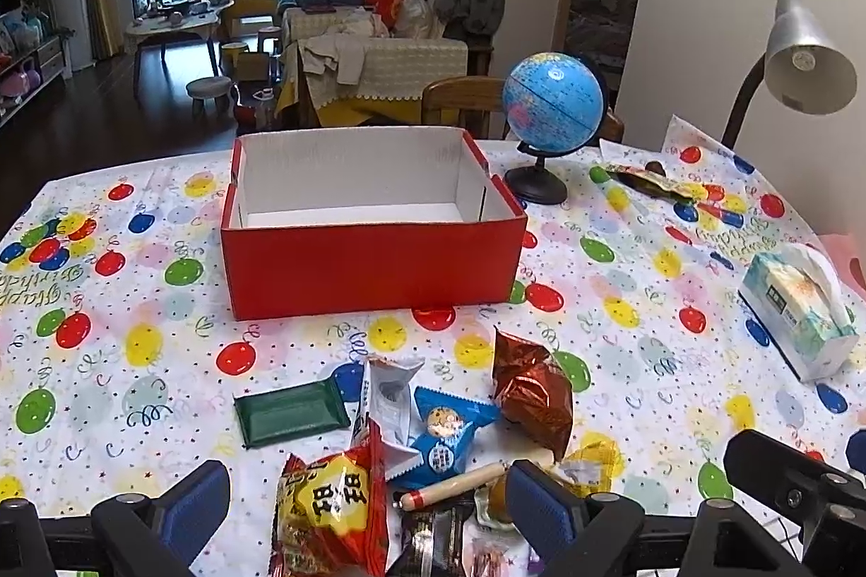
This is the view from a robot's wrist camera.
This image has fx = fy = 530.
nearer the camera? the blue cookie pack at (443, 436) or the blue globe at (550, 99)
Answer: The blue cookie pack is in front.
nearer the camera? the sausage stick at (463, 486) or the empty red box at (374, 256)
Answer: The sausage stick is in front.
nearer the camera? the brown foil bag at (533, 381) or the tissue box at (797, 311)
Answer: The brown foil bag is in front.
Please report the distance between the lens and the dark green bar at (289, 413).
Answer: The depth is 41.9 cm.
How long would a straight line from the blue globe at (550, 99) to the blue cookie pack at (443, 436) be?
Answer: 45.0 cm
